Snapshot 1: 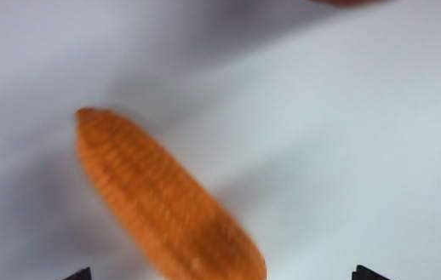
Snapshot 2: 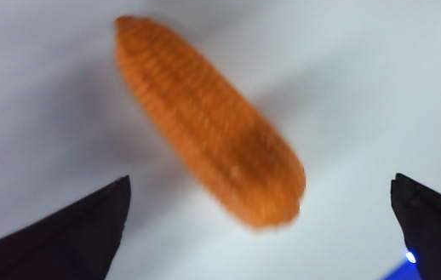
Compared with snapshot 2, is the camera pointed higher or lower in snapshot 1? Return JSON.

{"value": "higher"}

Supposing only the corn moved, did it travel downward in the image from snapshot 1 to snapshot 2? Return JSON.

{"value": "no"}

